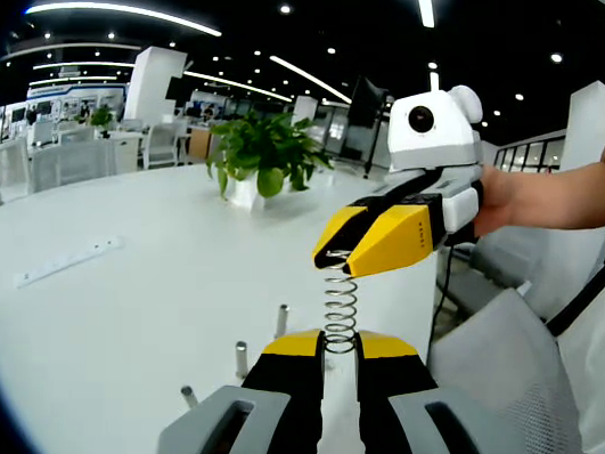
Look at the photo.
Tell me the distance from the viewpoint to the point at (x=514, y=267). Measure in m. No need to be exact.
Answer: The camera is 1.13 m from the point at (x=514, y=267).
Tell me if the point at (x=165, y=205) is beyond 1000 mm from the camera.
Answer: no
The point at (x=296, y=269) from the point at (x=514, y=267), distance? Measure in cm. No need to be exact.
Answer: About 157 cm.
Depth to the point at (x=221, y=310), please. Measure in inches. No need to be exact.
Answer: Around 13 in.
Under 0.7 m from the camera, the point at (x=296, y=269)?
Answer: yes
